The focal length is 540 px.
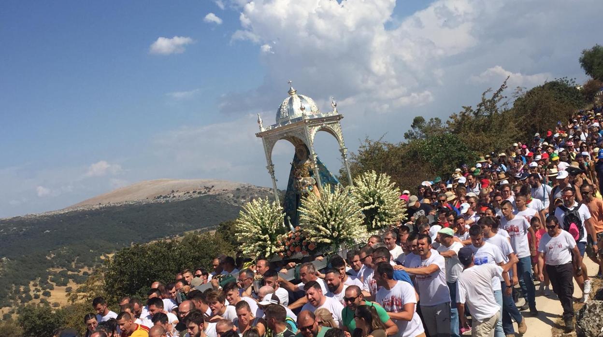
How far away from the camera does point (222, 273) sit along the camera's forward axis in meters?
10.6

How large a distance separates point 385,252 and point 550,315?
3539 mm

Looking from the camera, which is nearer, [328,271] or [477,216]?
[328,271]

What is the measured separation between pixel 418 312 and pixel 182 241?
3592 cm

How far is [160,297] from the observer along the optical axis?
9.10 meters

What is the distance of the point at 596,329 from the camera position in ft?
19.7

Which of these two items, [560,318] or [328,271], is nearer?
[328,271]

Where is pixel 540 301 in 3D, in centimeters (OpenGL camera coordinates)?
(404, -225, -910)

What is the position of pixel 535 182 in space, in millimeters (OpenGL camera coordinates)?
(5091, -310, -11727)

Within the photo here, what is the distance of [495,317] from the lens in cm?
660

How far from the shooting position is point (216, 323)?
649 cm

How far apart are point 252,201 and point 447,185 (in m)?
6.76

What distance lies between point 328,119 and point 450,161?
39.2ft

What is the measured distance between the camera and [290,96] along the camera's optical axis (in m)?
13.8

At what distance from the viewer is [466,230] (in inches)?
349

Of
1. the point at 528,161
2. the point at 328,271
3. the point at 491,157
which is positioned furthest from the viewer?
the point at 491,157

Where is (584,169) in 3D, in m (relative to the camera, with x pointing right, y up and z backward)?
(7.42, -0.03, -14.14)

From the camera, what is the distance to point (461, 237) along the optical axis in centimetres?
865

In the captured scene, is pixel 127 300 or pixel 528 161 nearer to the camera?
pixel 127 300

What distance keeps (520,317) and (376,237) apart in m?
2.29

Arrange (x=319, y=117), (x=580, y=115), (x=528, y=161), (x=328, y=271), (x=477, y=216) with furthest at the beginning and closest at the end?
(x=580, y=115) > (x=528, y=161) > (x=319, y=117) > (x=477, y=216) > (x=328, y=271)

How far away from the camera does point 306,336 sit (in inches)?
208

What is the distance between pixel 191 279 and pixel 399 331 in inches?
207
